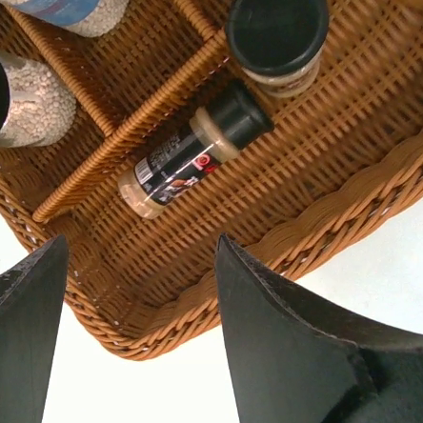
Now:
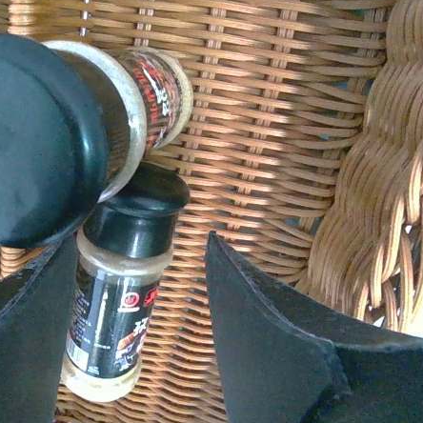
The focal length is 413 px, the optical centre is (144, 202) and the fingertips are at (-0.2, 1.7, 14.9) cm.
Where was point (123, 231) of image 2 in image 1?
[233, 118]
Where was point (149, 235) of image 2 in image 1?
[243, 130]
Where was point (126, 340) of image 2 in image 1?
[179, 182]
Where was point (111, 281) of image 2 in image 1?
[201, 140]
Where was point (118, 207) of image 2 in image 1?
[241, 102]
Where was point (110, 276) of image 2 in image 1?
[203, 137]
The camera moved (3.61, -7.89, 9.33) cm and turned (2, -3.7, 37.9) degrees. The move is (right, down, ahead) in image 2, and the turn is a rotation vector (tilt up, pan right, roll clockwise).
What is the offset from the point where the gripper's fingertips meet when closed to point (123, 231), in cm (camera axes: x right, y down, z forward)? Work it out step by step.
Same point in image 1: (233, 118)
Lens distortion: small
Corrected for the turn = (233, 118) rotated by (-2, 3.7, -37.9) degrees = (192, 86)
Shift in y = 86 - 231 = -145 px
Pixels from centre = 86 - 202 = -116 px
Depth = (focal length * move down - pixels from centre * move ahead) / shift = (413 * (-7.89) - (-116) * 9.33) / (-145) = (-3258.57 - (-1082.28)) / (-145) = -2176.29 / (-145) = 15.0 cm
Right of the camera = (x - centre x) * depth / focal length = (123 - 144) * 15.0 / 413 = -0.8 cm
Down from the camera = (y - centre y) * depth / focal length = (231 - 202) * 15.0 / 413 = 1.1 cm
From the fingertips = (right, down, depth) - fingertips = (-0.8, 1.1, 15.0) - (-0.2, 1.7, 14.9) = (-0.6, -0.6, 0.1) cm
Between the fingers? maybe
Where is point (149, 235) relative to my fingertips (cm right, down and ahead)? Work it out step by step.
Same point in image 1: (243, 130)
Lens distortion: small
Corrected for the turn = (243, 130) rotated by (-2, 3.7, -37.9) degrees = (207, 89)
Shift in y = 89 - 235 = -146 px
Pixels from centre = 89 - 202 = -113 px
Depth = (focal length * move down - pixels from centre * move ahead) / shift = (413 * (-7.89) - (-113) * 9.33) / (-146) = (-3258.57 - (-1054.29)) / (-146) = -2204.28 / (-146) = 15.1 cm
Right of the camera = (x - centre x) * depth / focal length = (149 - 144) * 15.1 / 413 = 0.2 cm
Down from the camera = (y - centre y) * depth / focal length = (235 - 202) * 15.1 / 413 = 1.2 cm
From the fingertips = (right, down, depth) - fingertips = (0.2, 1.2, 15.1) - (-0.2, 1.7, 14.9) = (0.4, -0.5, 0.2) cm
Between the fingers? yes
